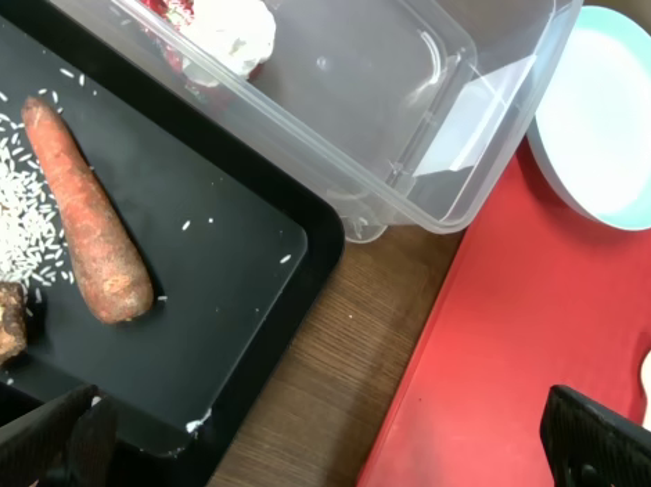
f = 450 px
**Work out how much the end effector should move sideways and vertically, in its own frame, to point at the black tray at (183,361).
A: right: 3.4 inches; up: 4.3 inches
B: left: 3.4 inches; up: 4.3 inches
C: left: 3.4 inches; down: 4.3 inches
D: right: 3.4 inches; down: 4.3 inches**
C

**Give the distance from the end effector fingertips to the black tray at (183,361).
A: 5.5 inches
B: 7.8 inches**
B

